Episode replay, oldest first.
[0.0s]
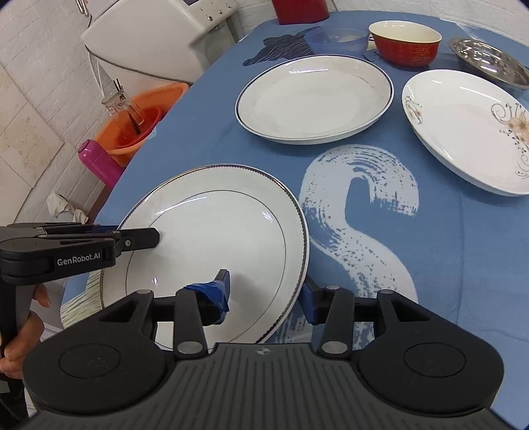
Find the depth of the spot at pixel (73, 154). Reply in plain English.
Looking through the camera, the spot at pixel (73, 154) is about 67.7 centimeters away.
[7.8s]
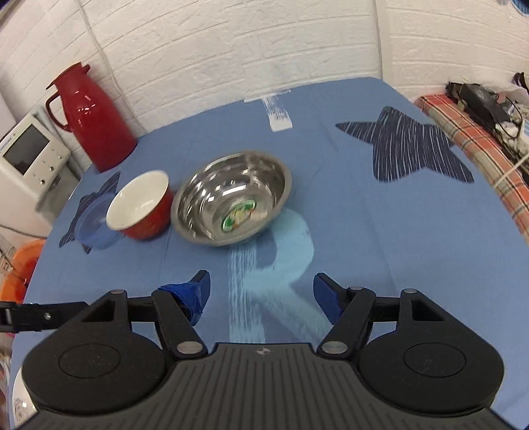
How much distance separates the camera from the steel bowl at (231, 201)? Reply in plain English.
The photo places the steel bowl at (231, 201) at a depth of 32.3 centimeters.
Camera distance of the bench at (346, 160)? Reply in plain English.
The camera is separated from the bench at (346, 160) by 33.4 centimeters.
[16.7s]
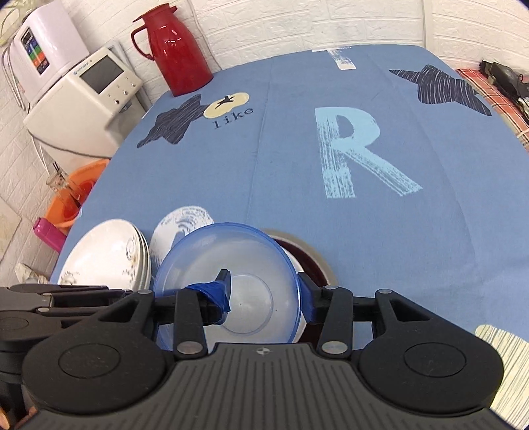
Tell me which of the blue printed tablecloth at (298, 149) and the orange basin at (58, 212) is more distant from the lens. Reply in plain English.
Between the blue printed tablecloth at (298, 149) and the orange basin at (58, 212), the more distant from the lens is the orange basin.
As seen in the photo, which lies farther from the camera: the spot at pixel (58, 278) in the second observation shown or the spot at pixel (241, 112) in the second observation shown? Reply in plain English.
Comparing the spot at pixel (241, 112) in the second observation shown and the spot at pixel (58, 278) in the second observation shown, the more distant object is the spot at pixel (241, 112) in the second observation shown.
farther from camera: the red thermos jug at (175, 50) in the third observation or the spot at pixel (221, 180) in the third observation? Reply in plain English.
Ranking the red thermos jug at (175, 50) in the third observation and the spot at pixel (221, 180) in the third observation by depth, the farther comes out as the red thermos jug at (175, 50) in the third observation.
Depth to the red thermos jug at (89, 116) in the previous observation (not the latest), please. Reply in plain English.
The distance between the lens and the red thermos jug at (89, 116) in the previous observation (not the latest) is 45.3 centimeters.
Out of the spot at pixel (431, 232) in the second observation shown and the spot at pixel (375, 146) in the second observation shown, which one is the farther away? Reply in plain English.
Checking the spot at pixel (431, 232) in the second observation shown against the spot at pixel (375, 146) in the second observation shown, the farther from the camera turns out to be the spot at pixel (375, 146) in the second observation shown.
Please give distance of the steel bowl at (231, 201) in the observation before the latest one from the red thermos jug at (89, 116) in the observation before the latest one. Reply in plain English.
The red thermos jug at (89, 116) in the observation before the latest one lies at a distance from the steel bowl at (231, 201) in the observation before the latest one of about 46.3 centimeters.
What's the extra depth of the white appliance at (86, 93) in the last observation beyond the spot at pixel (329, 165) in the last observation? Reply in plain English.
The depth gap between the spot at pixel (329, 165) in the last observation and the farther white appliance at (86, 93) in the last observation is 20.7 centimeters.
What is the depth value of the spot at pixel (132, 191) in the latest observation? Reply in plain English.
The camera is separated from the spot at pixel (132, 191) in the latest observation by 40.9 centimeters.
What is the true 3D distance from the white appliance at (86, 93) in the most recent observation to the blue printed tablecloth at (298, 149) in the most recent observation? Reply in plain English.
A string stretched from the white appliance at (86, 93) in the most recent observation to the blue printed tablecloth at (298, 149) in the most recent observation would measure 64.8 centimeters.
